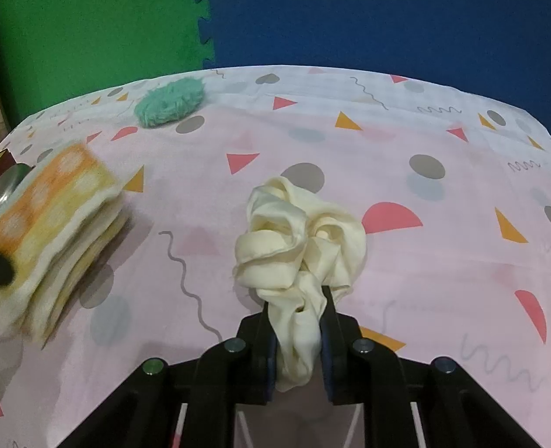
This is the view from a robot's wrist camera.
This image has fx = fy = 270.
**Which of the point at 185,163 and the crumpled cream cloth at pixel 298,244 is at the greater distance from the camera? Tell me briefly.**
The point at 185,163 is the farther one.

**Compute the norm of the vector from the crumpled cream cloth at pixel 298,244 to the point at 141,323. Tell me briefly.**
That's roughly 3.7 inches.

**Q: distance between the point at 185,163 and the point at 289,294? Tell me briefly.**
Estimated: 5.9 inches.

**please estimate depth for the point at 275,374
Tell me briefly.**
Its depth is about 3.3 inches.

**depth of the point at 141,323
Tell me briefly.**
About 4.8 inches from the camera.

**Between the point at 275,374 and the point at 315,239, what's the distance? Tell me briefly.**
It comes to 2.2 inches.

